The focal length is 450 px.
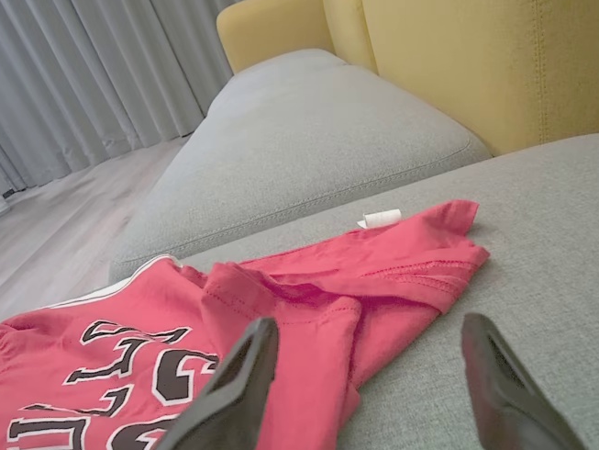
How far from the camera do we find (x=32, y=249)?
219.8cm

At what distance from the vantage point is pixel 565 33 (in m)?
0.483

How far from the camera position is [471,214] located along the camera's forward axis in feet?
0.940

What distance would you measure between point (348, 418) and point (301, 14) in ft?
8.905

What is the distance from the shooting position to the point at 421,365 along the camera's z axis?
19.7 cm

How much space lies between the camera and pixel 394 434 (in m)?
0.170

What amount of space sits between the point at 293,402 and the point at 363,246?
144mm

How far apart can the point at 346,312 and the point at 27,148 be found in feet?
13.574

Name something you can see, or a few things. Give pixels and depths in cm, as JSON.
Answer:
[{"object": "jersey", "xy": [161, 367], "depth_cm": 23.8}, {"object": "yellow backrest", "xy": [556, 28], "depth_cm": 48.4}]

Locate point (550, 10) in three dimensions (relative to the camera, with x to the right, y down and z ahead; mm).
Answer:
(266, -228, 479)

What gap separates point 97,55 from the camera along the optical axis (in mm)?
3572

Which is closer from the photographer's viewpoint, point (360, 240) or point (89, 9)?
point (360, 240)

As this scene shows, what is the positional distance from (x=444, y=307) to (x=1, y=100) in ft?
13.698

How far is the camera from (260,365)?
0.092 metres

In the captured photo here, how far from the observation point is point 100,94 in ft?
12.025

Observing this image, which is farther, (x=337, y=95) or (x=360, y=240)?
(x=337, y=95)

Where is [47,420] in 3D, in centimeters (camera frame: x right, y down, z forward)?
(-12.7, 9.8, 23.2)

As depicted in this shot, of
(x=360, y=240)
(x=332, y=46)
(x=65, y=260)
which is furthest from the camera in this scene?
(x=332, y=46)
